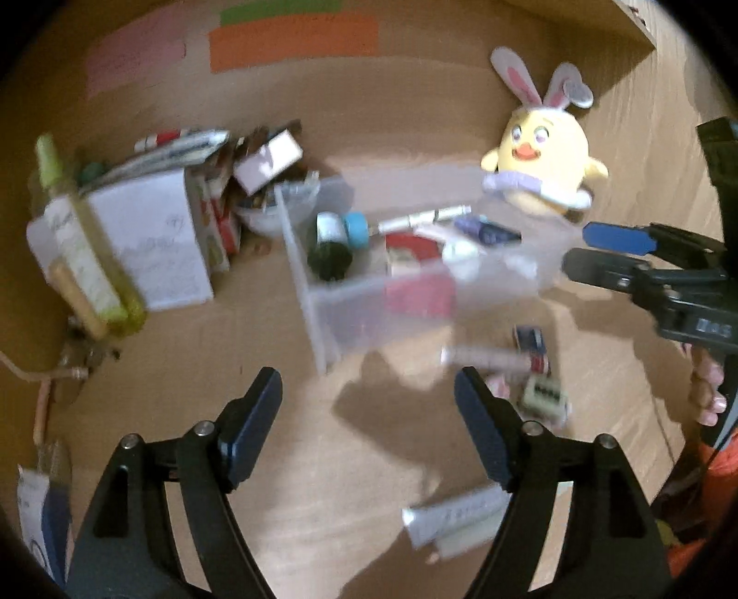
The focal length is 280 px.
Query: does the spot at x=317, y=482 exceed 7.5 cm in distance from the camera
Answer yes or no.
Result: yes
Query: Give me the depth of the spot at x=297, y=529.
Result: 12.0 cm
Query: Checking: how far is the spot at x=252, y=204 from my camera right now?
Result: 27.5 cm
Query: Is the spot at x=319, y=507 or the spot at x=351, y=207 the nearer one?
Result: the spot at x=319, y=507
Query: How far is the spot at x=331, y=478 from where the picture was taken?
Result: 14.5 cm
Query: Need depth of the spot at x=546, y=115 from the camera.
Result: 27.9 cm
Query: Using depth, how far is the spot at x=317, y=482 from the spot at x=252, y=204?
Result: 26.6 cm
